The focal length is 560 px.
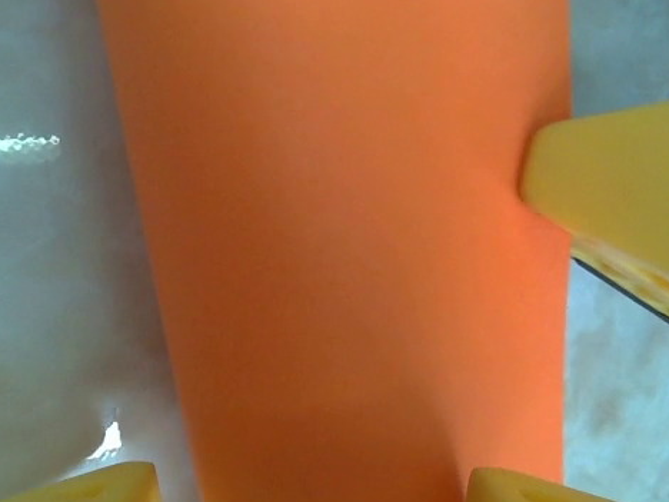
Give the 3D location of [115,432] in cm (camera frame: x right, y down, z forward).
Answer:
(-4.1, 3.4, 10.1)

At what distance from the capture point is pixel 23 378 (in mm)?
89

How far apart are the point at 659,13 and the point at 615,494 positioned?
0.20 meters

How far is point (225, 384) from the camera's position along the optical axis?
0.259ft

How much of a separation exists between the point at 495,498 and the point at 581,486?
0.602ft

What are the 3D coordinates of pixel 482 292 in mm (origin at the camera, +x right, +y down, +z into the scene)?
(24, 7, 91)

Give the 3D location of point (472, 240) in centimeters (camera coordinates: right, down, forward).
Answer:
(2.1, -0.1, 8.8)

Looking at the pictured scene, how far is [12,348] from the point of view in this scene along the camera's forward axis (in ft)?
0.29

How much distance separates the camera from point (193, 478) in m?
0.11

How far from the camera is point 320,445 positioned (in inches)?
3.25

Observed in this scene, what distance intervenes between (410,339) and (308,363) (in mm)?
17

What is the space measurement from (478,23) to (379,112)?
2.1cm

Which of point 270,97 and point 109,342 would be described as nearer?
point 270,97

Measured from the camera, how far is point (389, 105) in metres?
0.08

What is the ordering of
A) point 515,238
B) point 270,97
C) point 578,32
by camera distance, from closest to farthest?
point 270,97
point 515,238
point 578,32

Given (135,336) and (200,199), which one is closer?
(200,199)

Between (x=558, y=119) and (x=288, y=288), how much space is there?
2.13 inches

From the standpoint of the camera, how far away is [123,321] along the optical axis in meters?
0.10

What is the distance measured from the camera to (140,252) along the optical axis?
98 millimetres

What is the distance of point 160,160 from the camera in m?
0.07

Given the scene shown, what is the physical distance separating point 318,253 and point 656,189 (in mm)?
48

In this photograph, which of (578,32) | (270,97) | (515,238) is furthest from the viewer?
(578,32)

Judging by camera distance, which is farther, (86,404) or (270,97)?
(86,404)
